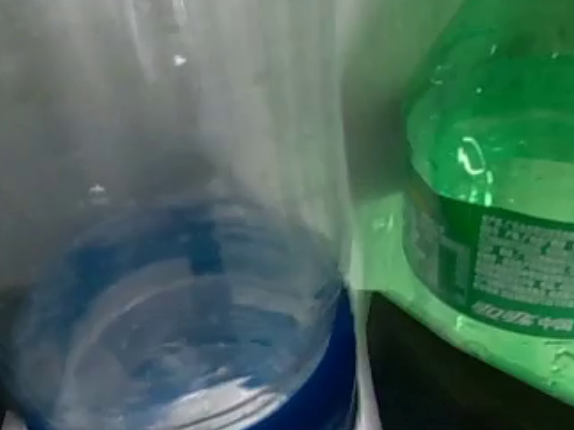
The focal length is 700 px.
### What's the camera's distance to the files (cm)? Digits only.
Not in this picture.

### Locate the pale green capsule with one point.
Not found.

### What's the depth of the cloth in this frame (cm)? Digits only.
No cloth in view.

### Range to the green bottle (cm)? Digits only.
13.2

